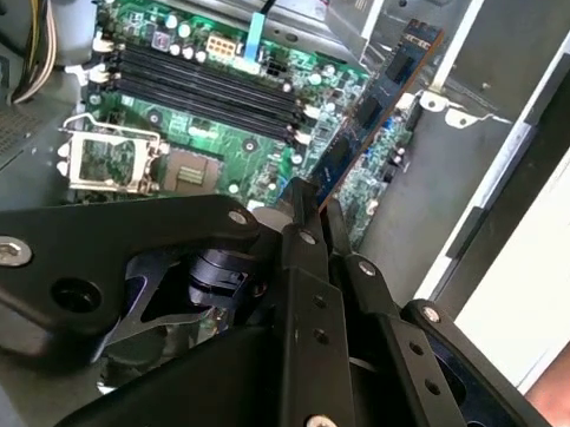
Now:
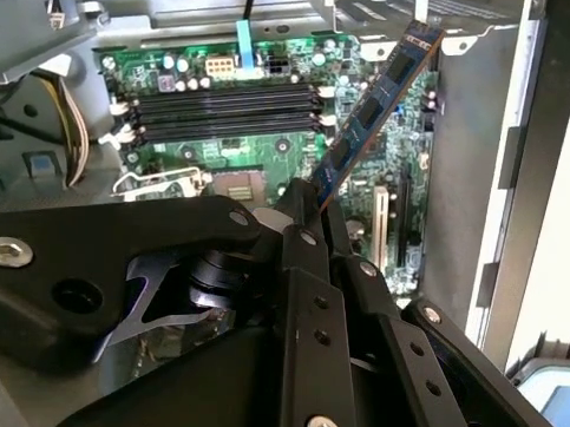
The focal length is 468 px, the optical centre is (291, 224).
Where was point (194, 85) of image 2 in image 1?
[188, 54]
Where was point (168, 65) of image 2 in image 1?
[169, 24]
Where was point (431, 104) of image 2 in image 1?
[397, 159]
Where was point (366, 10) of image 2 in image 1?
[378, 54]
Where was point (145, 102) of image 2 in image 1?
[131, 50]
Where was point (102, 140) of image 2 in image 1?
[68, 70]
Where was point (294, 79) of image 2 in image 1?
[286, 88]
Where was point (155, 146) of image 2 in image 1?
[123, 97]
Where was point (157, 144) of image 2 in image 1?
[126, 96]
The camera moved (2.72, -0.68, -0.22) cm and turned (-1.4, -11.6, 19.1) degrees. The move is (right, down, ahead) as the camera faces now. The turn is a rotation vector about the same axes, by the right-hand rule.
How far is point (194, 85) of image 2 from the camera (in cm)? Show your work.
In image 1: (188, 54)
Lens distortion: small
With the camera's turn undone = (188, 54) rotated by (1.4, 11.6, -19.1) degrees = (232, 74)
Parallax in x = 232 − 194 = 38 px
Pixels from centre = 232 − 291 = -59 px
Depth = (focal length × move right − pixels from centre × move ahead) ÷ parallax = (468 × 2.72 − (-59) × (-0.22)) ÷ 38 = (1272.96 − 12.98) ÷ 38 = 1259.98 ÷ 38 = 33.2 cm
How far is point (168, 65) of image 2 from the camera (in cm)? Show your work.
In image 1: (169, 24)
Lens distortion: small
With the camera's turn undone = (169, 24) rotated by (1.4, 11.6, -19.1) degrees = (206, 54)
Parallax in x = 206 − 168 = 38 px
Pixels from centre = 206 − 291 = -85 px
Depth = (focal length × move right − pixels from centre × move ahead) ÷ parallax = (468 × 2.72 − (-85) × (-0.22)) ÷ 38 = (1272.96 − 18.7) ÷ 38 = 1254.26 ÷ 38 = 33.0 cm
